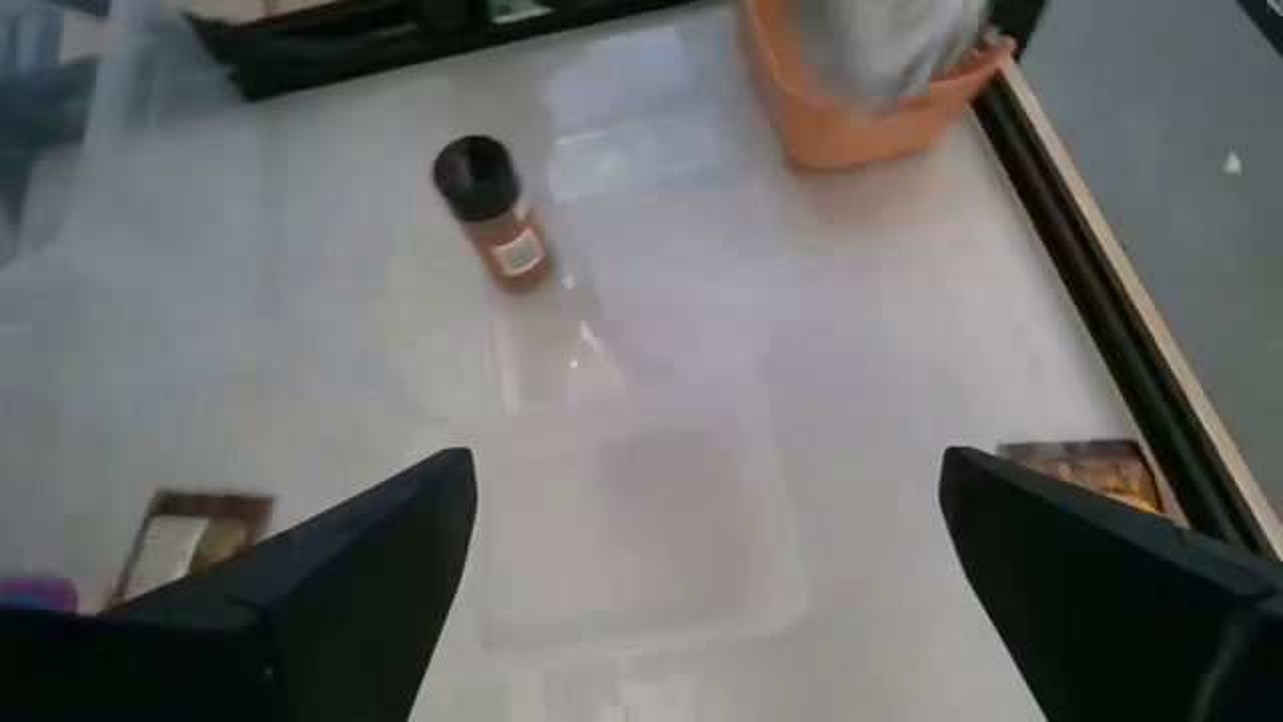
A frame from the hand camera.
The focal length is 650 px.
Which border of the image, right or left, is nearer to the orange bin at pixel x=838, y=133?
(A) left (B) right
(B)
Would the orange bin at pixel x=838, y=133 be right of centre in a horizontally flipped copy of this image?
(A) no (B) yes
(A)
